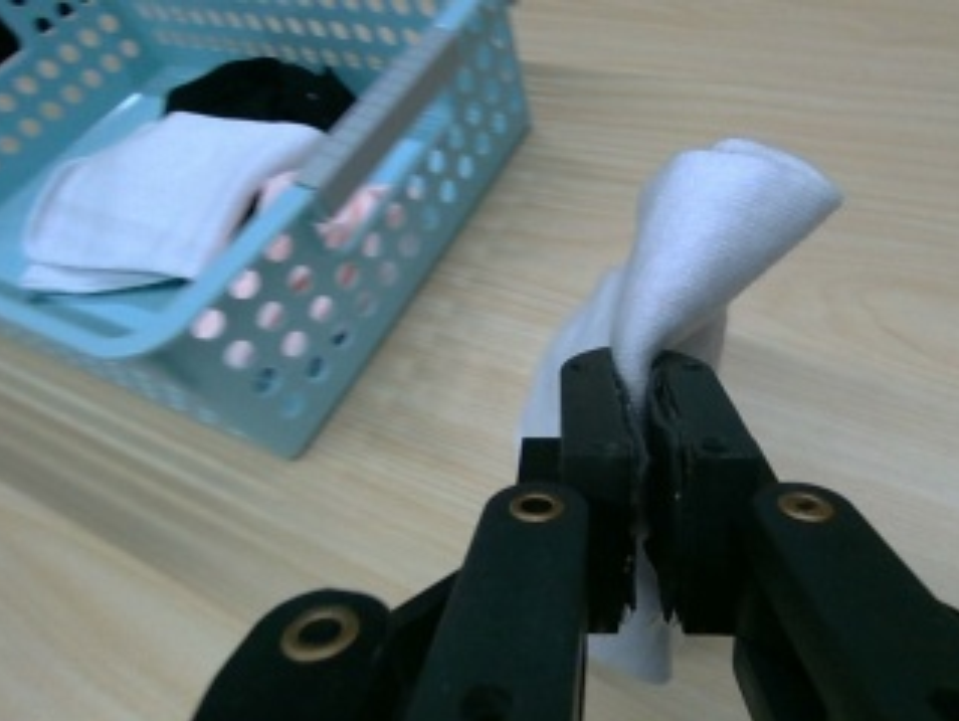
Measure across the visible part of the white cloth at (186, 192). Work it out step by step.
True size ≈ 15.1 cm
Endpoints: (30, 266), (317, 132)
Apparent size = √((317 - 30)² + (266 - 132)²) = 317 px
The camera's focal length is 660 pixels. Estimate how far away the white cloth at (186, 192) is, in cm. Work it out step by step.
Distance = focal length × true size / apparent size = 660 × 15.1 / 317 = 31.4 cm
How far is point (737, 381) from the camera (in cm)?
22.1
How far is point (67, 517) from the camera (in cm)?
23.7
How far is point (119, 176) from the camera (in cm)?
29.7
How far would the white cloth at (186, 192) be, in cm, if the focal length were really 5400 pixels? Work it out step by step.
Distance = focal length × true size / apparent size = 5400 × 15.1 / 317 = 257.2 cm
